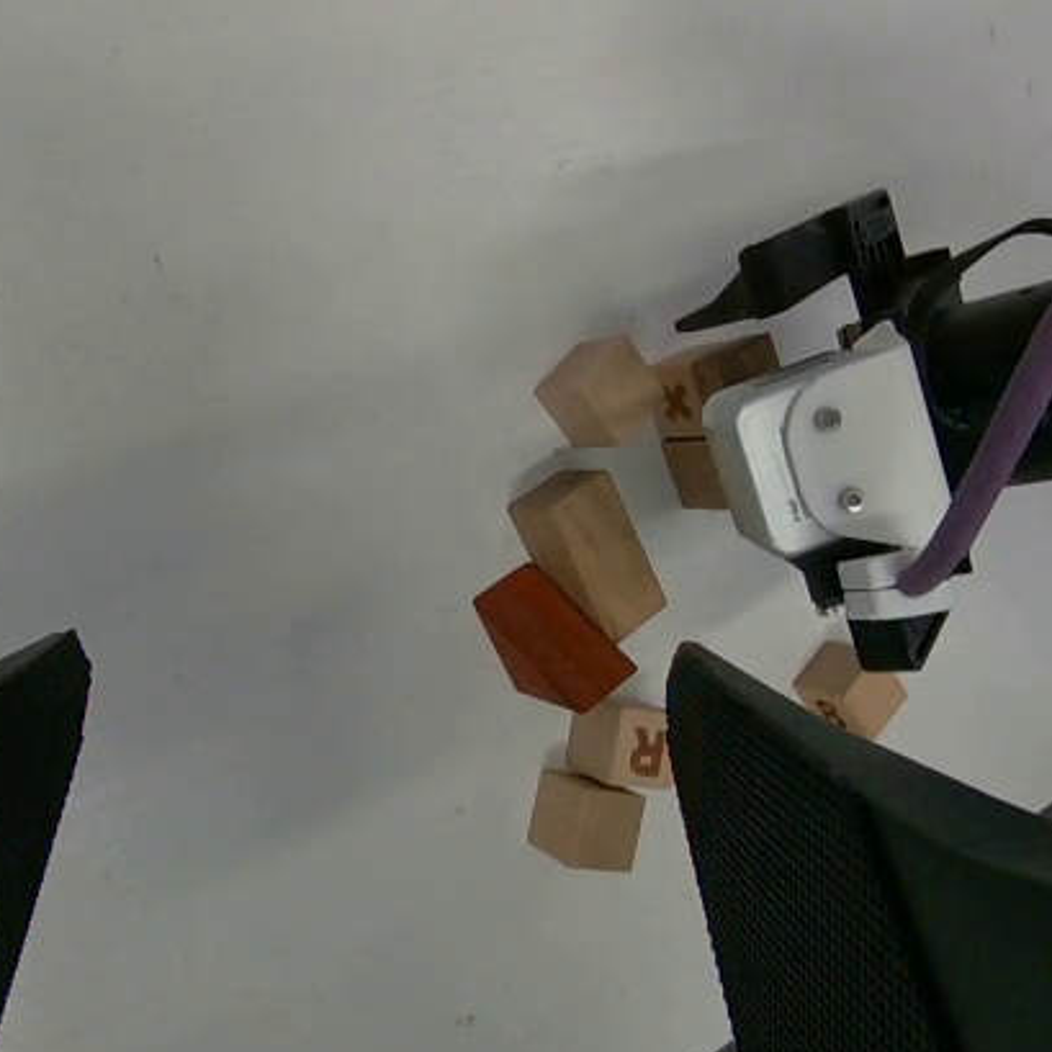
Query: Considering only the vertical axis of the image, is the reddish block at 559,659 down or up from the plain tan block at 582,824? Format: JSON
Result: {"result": "up"}
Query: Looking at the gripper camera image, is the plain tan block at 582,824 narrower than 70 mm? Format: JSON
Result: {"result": true}
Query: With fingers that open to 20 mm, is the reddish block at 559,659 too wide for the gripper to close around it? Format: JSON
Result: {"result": true}
